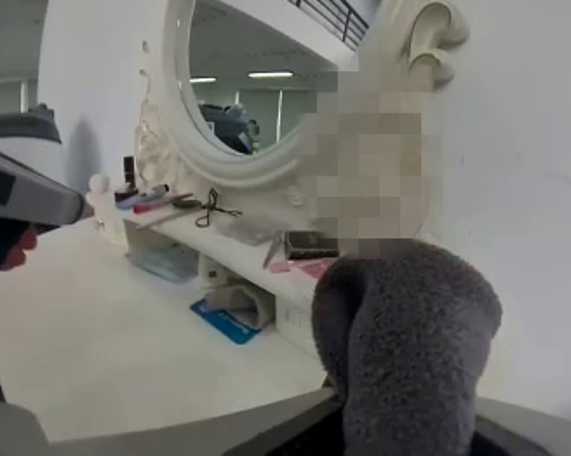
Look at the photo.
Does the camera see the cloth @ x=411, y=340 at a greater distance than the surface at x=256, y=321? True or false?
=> false
